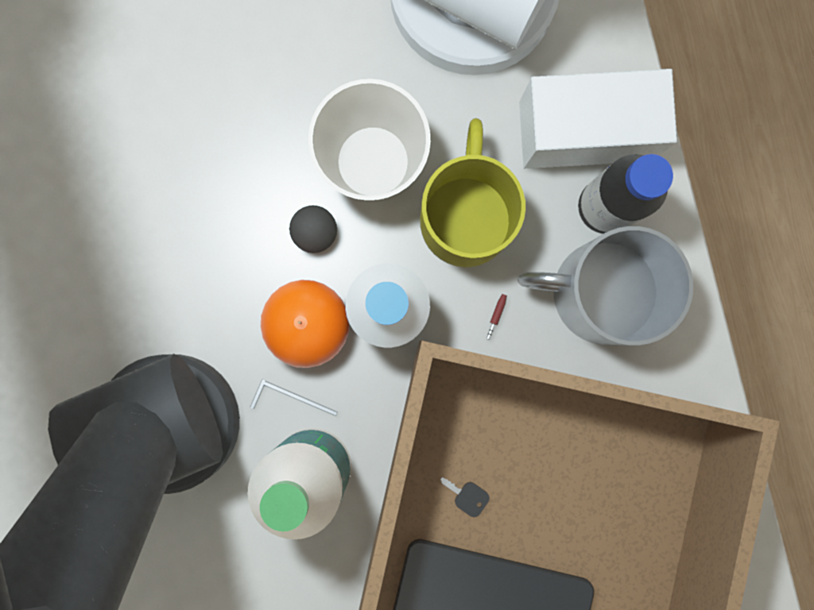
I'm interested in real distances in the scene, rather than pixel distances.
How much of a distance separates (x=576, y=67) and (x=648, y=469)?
34.4cm

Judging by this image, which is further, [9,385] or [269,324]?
[9,385]

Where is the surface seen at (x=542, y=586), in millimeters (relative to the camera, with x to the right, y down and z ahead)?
(111, 231, 762)

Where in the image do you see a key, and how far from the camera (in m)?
(469, 497), 0.769 m

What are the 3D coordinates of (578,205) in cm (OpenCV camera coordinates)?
(14.4, -8.4, 78.4)

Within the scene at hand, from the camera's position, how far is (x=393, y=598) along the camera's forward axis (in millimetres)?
769

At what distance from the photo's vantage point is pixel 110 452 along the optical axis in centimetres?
54.2

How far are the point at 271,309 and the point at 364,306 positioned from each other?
0.10 m

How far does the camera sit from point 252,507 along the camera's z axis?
2.089ft

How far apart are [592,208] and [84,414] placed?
409 mm

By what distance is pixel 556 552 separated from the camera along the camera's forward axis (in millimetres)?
771

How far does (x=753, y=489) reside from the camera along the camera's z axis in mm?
657

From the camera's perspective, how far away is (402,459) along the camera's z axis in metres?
0.66

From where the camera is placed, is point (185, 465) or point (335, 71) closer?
point (185, 465)

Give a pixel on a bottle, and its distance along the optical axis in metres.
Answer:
(626, 192), 0.663 metres

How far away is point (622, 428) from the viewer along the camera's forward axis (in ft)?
2.54

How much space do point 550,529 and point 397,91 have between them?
0.38 m

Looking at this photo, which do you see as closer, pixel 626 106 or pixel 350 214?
pixel 626 106

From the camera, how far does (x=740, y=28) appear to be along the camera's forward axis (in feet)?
5.49
